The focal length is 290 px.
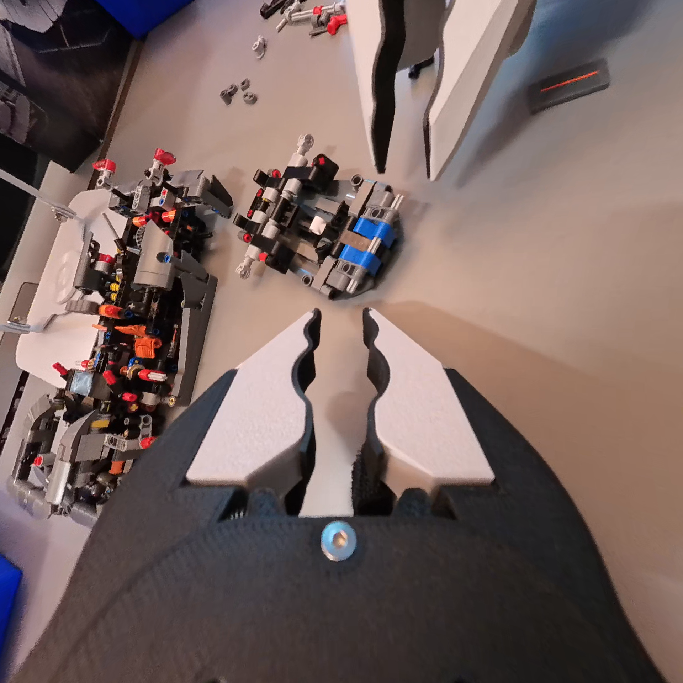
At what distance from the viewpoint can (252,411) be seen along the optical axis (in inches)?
3.09

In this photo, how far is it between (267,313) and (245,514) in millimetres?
154

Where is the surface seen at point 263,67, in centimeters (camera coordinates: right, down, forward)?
(-7.1, -25.0, 26.2)

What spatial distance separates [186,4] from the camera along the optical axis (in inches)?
13.80

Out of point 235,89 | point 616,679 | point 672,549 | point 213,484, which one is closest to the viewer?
point 616,679

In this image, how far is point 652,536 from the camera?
104mm

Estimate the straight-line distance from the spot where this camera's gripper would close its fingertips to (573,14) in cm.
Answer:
20.2

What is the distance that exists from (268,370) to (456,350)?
0.097 metres

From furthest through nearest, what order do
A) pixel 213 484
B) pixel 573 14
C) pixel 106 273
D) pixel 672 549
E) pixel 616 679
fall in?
pixel 106 273 > pixel 573 14 > pixel 672 549 > pixel 213 484 > pixel 616 679

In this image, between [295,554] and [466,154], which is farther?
[466,154]

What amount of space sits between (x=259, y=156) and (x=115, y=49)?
36.1 cm

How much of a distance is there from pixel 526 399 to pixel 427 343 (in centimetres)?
5.1

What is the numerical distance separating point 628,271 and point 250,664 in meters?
0.175

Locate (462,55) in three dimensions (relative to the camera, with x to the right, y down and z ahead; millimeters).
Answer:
(44, -104, 104)

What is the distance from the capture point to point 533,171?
0.147m

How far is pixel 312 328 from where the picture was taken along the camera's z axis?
12.1 centimetres

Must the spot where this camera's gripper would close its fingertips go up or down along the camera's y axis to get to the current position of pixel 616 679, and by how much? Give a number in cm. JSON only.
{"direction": "down", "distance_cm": 5.8}

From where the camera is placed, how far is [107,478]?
0.687 ft

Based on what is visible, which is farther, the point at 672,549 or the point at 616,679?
the point at 672,549

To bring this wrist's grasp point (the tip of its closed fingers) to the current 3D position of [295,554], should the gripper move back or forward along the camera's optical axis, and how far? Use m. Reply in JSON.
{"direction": "back", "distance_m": 0.104}

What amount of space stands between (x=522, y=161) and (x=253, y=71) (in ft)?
0.861

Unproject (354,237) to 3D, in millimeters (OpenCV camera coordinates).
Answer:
(7, -58, 159)

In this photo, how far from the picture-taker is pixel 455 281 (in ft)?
0.499

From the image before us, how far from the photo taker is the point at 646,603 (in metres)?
0.101

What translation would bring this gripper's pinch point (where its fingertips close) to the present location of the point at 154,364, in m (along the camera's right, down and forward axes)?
(-0.145, 0.033, 0.069)

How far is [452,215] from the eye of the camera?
0.160m

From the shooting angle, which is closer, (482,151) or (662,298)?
(662,298)
